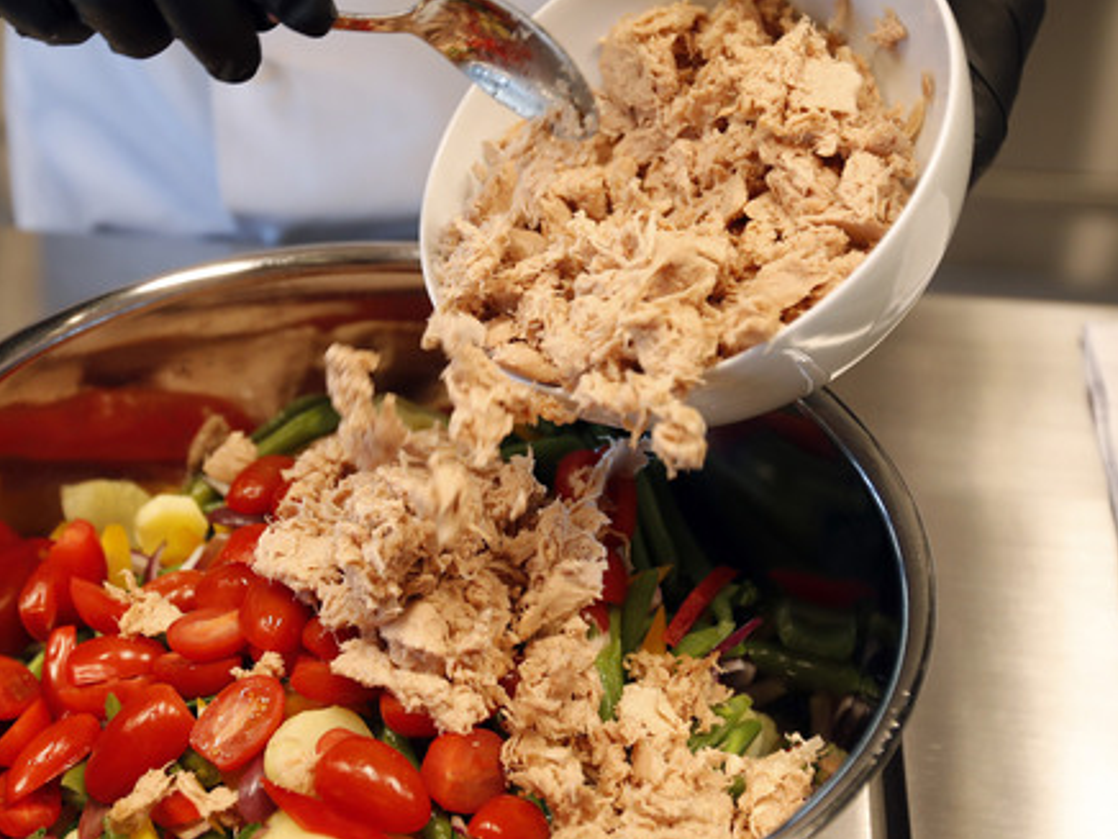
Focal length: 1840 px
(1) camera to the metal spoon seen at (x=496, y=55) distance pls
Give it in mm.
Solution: The depth is 567 mm.
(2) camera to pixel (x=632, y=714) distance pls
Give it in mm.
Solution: The depth is 572 mm.
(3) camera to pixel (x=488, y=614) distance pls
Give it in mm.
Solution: The depth is 572 mm.
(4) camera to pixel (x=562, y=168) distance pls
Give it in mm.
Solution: The depth is 564 mm.
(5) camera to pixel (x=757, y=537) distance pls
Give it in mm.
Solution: The depth is 647 mm.
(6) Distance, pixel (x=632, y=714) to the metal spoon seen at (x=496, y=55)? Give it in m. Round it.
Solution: Roughly 0.21 m.
